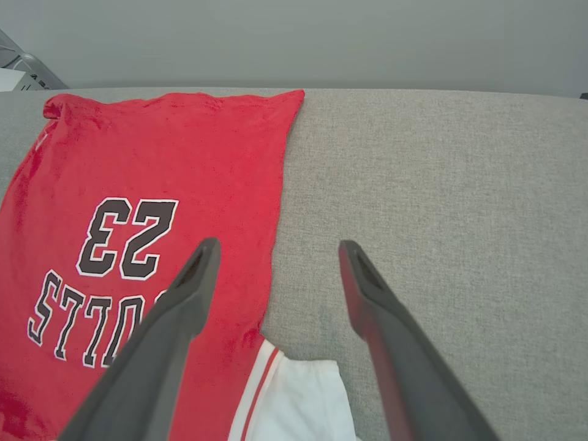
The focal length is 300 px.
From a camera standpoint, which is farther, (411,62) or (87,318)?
(411,62)

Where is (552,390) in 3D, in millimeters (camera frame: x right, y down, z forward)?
(182, 120, 219)

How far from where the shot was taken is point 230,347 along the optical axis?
0.23 meters

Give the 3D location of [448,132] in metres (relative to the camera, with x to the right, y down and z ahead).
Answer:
(0.152, -0.086, 0.306)

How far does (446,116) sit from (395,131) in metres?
0.06

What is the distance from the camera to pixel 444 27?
1.391 ft

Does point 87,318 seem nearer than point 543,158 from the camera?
Yes

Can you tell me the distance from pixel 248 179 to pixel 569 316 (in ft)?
0.92

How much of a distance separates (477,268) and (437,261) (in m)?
0.03

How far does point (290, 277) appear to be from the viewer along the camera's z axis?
255mm

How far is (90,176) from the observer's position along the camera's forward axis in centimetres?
31.3

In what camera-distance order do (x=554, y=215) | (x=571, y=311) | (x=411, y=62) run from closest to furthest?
(x=571, y=311) → (x=554, y=215) → (x=411, y=62)

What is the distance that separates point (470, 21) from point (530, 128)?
0.21 metres

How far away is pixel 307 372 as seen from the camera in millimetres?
221

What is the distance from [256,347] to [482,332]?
6.66 inches

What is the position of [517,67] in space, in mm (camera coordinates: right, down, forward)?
(332, -229, 461)

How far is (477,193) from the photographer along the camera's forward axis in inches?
10.83

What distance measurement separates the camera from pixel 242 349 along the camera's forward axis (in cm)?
22.9

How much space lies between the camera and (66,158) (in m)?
0.32

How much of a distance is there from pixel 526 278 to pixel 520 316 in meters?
0.03

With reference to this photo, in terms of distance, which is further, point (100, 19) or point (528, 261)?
point (100, 19)

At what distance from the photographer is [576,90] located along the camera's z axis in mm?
477

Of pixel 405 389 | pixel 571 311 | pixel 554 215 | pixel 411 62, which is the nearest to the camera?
pixel 405 389
